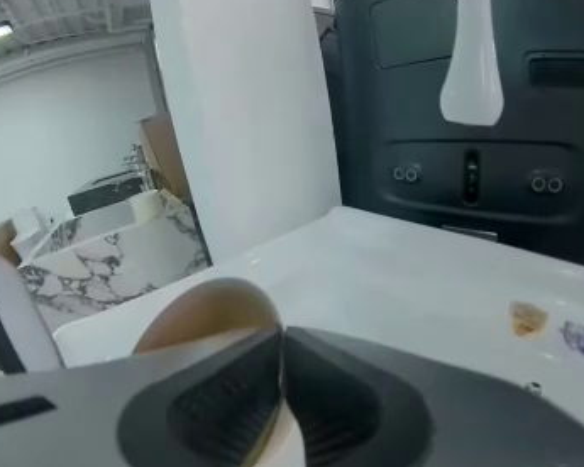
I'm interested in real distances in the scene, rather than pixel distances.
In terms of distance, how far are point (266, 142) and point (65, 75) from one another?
3.537 meters

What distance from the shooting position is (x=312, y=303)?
0.979 ft

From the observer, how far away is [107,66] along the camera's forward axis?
2.276 meters

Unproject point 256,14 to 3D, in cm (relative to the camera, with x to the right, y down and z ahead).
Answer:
(-5.4, -33.0, 30.4)

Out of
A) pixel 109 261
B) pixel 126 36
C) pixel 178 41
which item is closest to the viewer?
pixel 178 41

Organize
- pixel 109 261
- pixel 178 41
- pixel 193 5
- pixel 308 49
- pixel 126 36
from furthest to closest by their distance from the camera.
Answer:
pixel 126 36
pixel 109 261
pixel 308 49
pixel 178 41
pixel 193 5

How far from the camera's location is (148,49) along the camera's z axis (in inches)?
64.58

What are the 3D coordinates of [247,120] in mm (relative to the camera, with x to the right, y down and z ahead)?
(-65, -165, 350)

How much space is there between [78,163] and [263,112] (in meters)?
3.292

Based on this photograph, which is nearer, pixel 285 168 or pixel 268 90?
pixel 268 90

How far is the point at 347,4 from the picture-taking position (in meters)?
0.375

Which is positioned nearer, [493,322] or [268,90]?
[493,322]

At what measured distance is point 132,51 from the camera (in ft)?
7.721

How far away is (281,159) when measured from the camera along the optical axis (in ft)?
1.318

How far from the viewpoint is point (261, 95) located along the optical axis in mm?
350

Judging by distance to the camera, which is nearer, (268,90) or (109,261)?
(268,90)

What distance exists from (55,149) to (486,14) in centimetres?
369.2

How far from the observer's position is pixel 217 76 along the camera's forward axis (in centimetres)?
30.5

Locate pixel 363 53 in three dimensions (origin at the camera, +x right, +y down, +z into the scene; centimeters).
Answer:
(13.6, -33.5, 40.1)

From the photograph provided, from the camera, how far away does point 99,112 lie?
2.385 metres

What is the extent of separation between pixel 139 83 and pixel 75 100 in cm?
81.2

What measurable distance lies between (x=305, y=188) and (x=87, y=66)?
11.572 ft

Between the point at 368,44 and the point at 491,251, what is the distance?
1.310 feet
